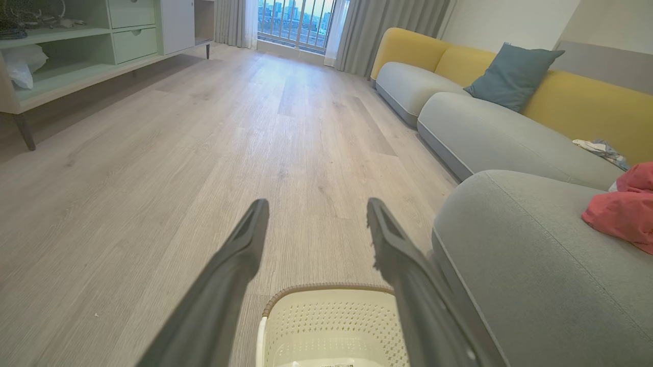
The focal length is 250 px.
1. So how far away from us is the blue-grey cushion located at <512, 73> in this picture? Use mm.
About 1586 mm
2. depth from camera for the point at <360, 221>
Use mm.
About 872 mm
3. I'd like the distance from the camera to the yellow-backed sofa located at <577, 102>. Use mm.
About 1249 mm
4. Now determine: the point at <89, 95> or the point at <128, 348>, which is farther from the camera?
The point at <89, 95>
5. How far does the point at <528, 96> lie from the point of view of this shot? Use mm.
About 1511 mm
